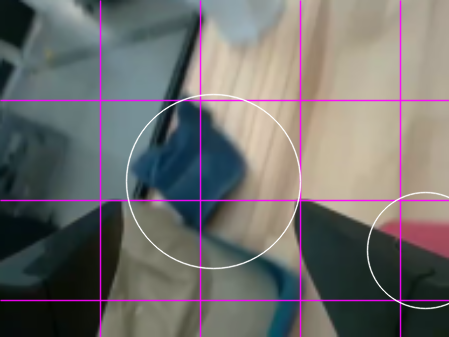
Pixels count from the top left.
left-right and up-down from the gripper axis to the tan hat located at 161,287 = 34 millimetres to the left and 198 millimetres down
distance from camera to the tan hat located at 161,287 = 355 millimetres
